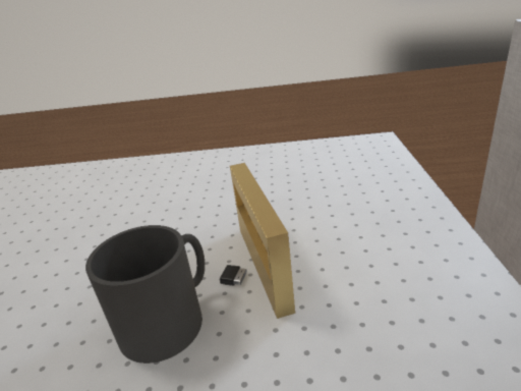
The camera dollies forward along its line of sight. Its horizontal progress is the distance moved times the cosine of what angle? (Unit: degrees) 29
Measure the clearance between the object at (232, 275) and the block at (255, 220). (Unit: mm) 12
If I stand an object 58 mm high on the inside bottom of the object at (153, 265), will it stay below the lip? Yes
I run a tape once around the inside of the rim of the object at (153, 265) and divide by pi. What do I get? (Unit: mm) 85
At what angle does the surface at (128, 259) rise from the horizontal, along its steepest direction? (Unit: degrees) 90
